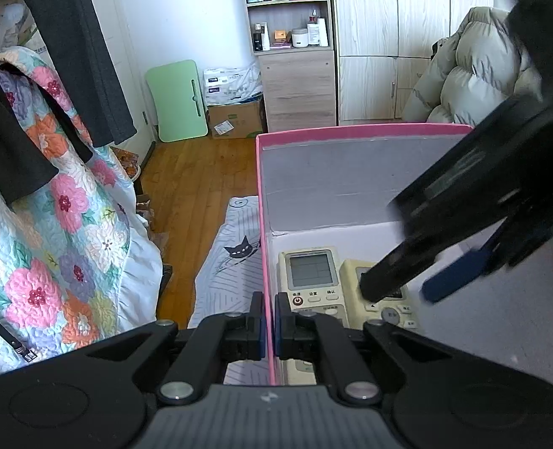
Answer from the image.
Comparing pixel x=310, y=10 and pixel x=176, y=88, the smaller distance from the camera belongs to pixel x=310, y=10.
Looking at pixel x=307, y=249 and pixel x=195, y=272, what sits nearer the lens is pixel x=307, y=249.
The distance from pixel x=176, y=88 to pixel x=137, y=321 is 174.7 cm.
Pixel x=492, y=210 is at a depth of 10.0 cm.
